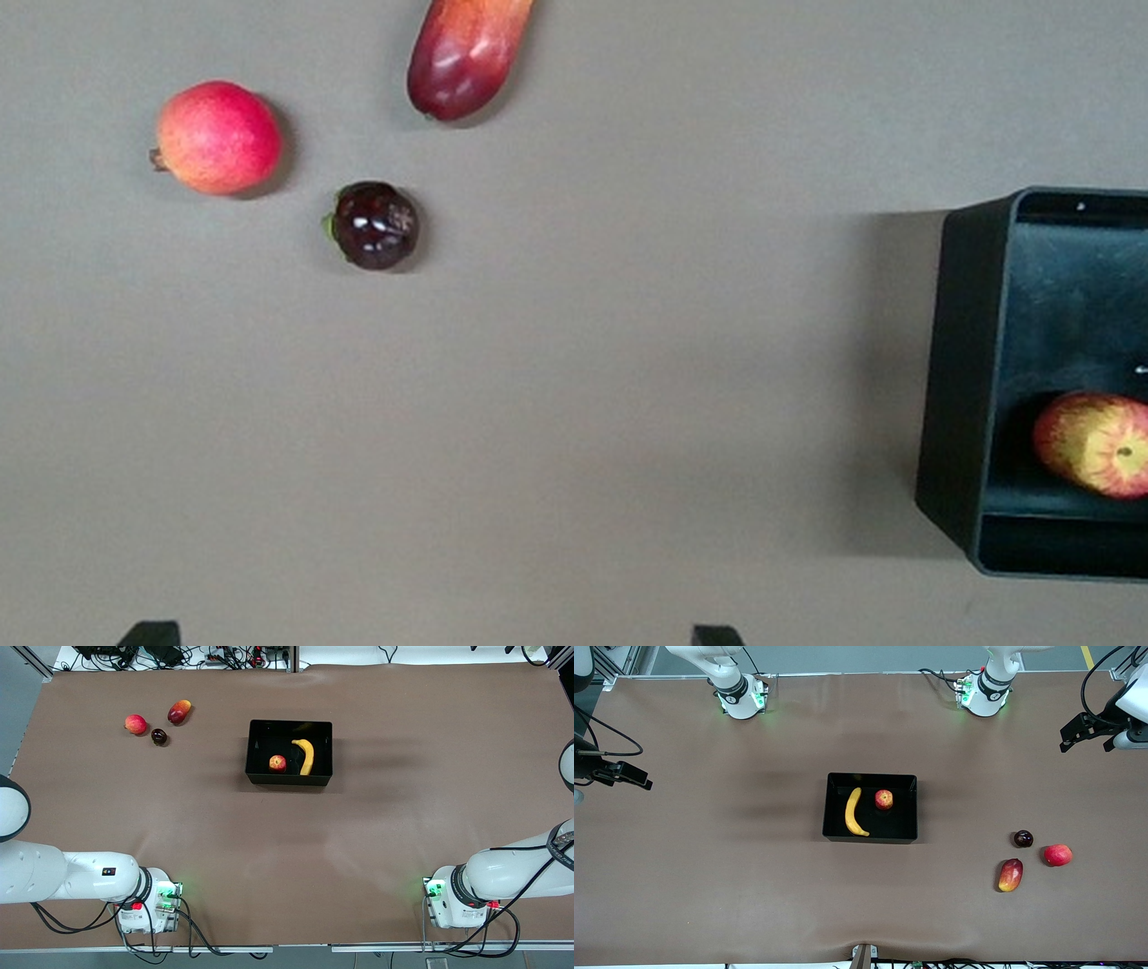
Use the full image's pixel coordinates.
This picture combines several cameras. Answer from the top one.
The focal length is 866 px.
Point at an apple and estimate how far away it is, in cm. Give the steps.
Pixel: (1108, 446)
Edge pixels: (1090, 491), (1122, 398)
Span in the image = sqrt((1122 - 1090)^2 + (491 - 398)^2) = 98 px
Actual span ≈ 6.5 cm
Distance = focal length * actual span / span in the image = 866 * 6.5 / 98 = 57.4 cm
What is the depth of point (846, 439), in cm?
63.4
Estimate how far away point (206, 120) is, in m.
0.557
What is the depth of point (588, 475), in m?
0.643
